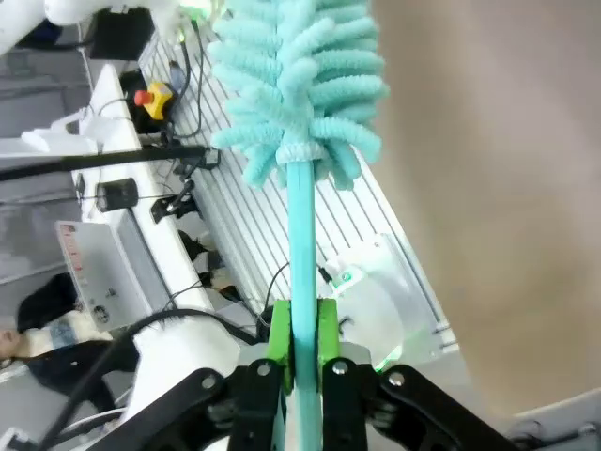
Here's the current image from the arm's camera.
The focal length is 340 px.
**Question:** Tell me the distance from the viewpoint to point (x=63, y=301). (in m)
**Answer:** The depth is 1.364 metres.

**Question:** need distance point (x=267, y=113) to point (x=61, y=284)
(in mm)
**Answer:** Looks like 1776 millimetres.

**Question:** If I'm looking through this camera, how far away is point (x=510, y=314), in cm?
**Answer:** I'd say 31.9 centimetres.

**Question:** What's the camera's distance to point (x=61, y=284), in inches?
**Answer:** It's about 55.1 inches away.

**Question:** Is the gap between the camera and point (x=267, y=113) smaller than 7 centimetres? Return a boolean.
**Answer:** false

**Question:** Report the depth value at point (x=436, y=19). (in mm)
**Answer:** I'd say 296 millimetres.

